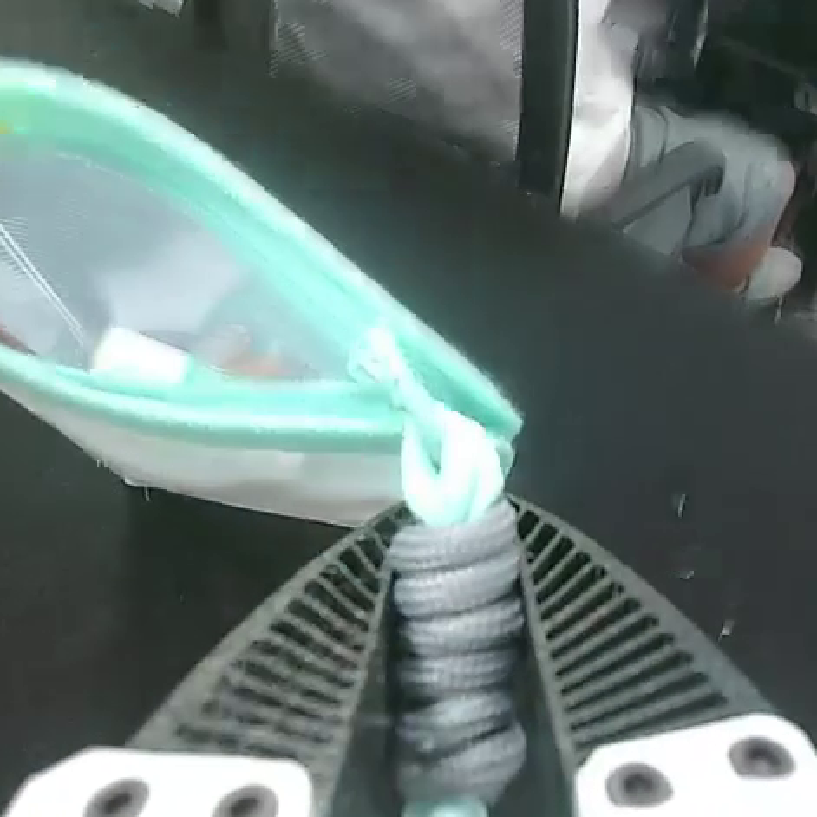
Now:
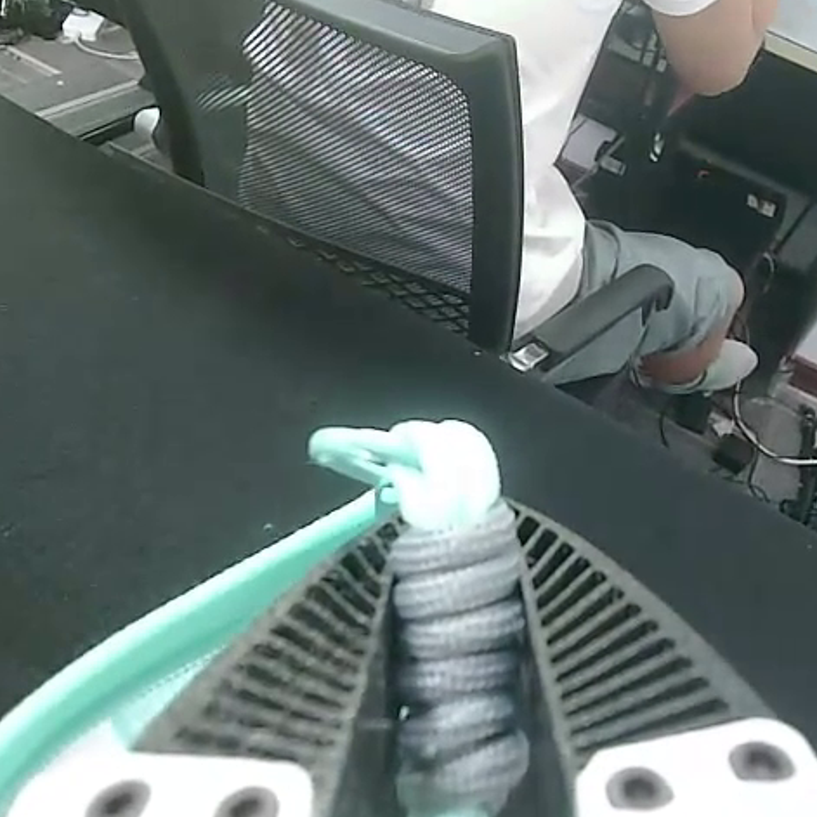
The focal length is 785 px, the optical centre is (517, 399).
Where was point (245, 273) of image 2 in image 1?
[287, 105]
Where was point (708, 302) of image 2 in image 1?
[758, 192]
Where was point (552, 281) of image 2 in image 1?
[599, 154]
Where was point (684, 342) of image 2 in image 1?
[732, 234]
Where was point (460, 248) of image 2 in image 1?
[506, 105]
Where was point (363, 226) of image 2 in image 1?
[403, 90]
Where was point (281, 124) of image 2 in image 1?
out of view
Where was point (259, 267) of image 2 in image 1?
[301, 101]
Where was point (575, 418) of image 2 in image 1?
[638, 256]
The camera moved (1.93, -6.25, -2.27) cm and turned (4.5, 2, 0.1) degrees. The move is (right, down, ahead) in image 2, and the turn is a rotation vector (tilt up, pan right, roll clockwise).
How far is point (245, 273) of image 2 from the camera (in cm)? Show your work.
Same point in image 1: (287, 105)
Lens distortion: small
With the camera's turn undone = (287, 105) rotated by (-4.5, -2, -0.1) degrees = (263, 171)
Parallax in y = 171 - 273 = -102 px
Pixels from centre = 171 - 399 = -228 px
Depth = (focal length * move down - pixels from centre * move ahead) / parallax = (785 * (-6.25) - (-228) * (-2.27)) / (-102) = (-4906.25 - 517.56) / (-102) = -5423.81 / (-102) = 53.2 cm
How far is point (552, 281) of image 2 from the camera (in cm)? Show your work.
Same point in image 1: (599, 154)
Lens distortion: small
With the camera's turn undone = (599, 154) rotated by (-4.5, -2, -0.1) degrees = (570, 221)
Parallax in y = 221 - 281 = -60 px
Pixels from centre = 221 - 399 = -178 px
Depth = (focal length * move down - pixels from centre * move ahead) / parallax = (785 * (-6.25) - (-178) * (-2.27)) / (-60) = (-4906.25 - 404.06) / (-60) = -5310.31 / (-60) = 88.5 cm
